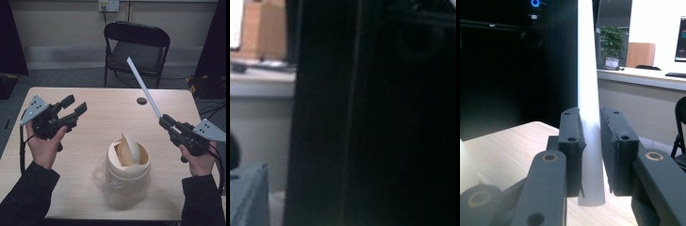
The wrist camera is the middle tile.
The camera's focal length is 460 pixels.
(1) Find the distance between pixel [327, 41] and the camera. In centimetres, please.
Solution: 157.6 centimetres.
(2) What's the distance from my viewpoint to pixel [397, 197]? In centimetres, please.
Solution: 187.2 centimetres.
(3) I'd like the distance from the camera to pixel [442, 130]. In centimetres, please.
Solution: 169.5 centimetres.
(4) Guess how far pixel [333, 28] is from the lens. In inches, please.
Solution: 62.2 inches.
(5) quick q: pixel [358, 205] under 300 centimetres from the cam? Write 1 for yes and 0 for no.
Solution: 1
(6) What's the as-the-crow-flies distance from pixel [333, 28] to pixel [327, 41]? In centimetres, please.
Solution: 4.7 centimetres.
